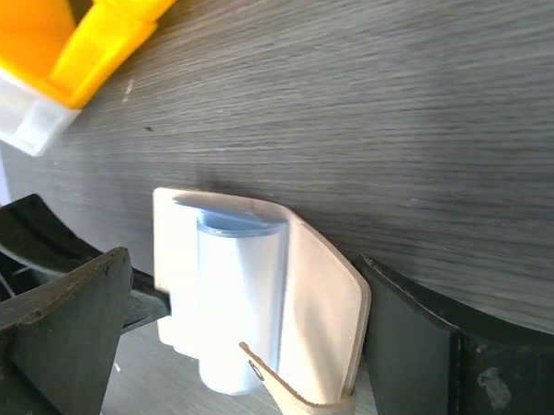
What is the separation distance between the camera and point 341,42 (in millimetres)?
160

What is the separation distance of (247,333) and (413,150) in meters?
0.114

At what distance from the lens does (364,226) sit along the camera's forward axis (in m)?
0.170

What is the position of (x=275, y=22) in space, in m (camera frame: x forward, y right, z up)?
(0.179, -0.001, 0.083)

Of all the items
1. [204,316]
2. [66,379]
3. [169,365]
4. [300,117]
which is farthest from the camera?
[169,365]

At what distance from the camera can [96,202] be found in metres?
0.357

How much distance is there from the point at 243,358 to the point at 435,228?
0.369 feet

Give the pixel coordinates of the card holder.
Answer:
(324, 303)

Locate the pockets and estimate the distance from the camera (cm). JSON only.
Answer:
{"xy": [238, 286], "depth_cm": 18.8}

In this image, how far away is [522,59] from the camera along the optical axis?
0.401 ft

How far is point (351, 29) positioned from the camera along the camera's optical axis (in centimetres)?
15.6

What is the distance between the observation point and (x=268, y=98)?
19.1 cm

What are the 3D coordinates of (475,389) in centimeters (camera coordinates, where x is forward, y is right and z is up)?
(7.0, 3.4, -3.1)

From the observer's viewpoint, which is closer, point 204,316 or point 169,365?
point 204,316

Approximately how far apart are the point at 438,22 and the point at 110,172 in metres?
0.271

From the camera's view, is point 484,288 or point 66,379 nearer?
point 66,379

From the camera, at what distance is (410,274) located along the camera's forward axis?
0.526 ft

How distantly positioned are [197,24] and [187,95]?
3.9cm

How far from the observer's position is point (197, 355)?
220mm
